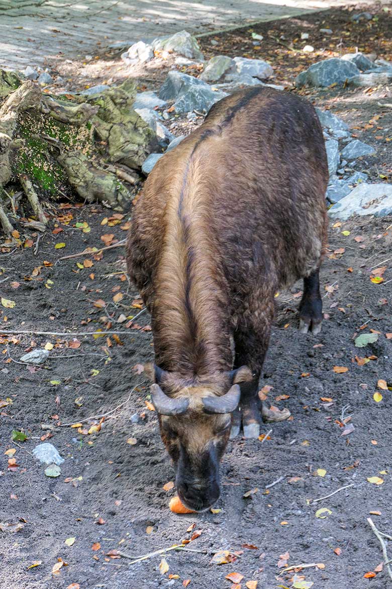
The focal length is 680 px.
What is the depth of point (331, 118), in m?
8.133
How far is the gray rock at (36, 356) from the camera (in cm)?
530.5
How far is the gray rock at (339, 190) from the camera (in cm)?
709.0
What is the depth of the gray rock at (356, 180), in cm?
726.6
